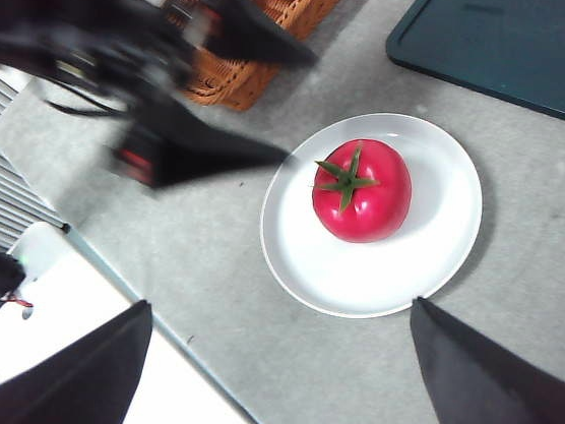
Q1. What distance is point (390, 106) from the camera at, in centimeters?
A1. 43.5 cm

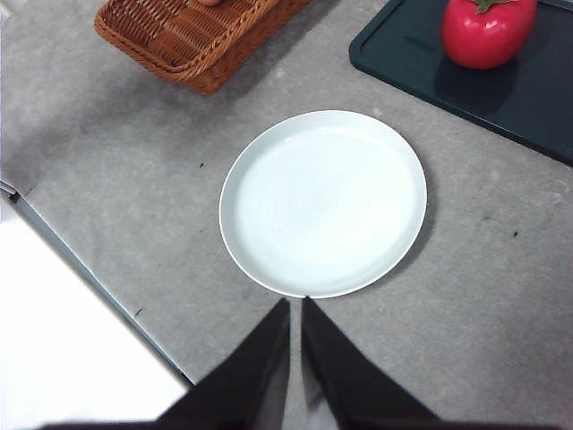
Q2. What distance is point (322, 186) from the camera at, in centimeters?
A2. 37.9 cm

